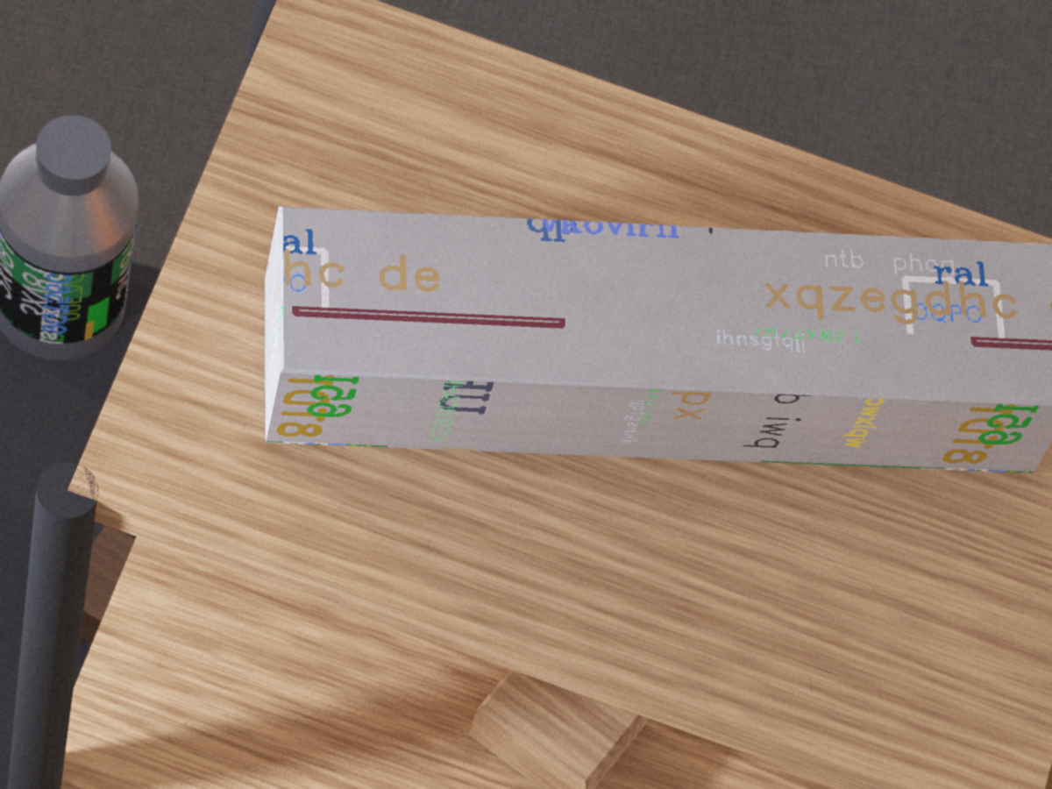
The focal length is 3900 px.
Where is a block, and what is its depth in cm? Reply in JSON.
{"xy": [553, 732], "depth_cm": 115.3}
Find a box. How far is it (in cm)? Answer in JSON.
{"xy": [657, 341], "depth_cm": 97.7}
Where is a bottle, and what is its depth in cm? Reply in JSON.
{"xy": [66, 241], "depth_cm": 158.0}
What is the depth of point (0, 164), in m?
2.63
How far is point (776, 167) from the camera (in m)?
1.05
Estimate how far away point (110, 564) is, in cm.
159.1
